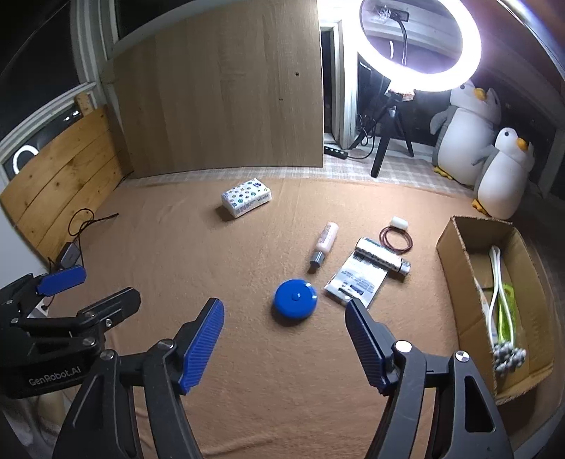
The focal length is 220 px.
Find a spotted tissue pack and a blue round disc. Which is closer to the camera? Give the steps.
Spotted tissue pack: at (246, 196), depth ≈ 35.7 cm
Blue round disc: at (295, 297), depth ≈ 24.8 cm
Comparison: 24.8 < 35.7
Answer: blue round disc
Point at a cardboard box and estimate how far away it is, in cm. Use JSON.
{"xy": [462, 268], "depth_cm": 20.5}
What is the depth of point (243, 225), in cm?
35.3
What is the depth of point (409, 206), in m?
0.35
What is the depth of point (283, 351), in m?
0.22
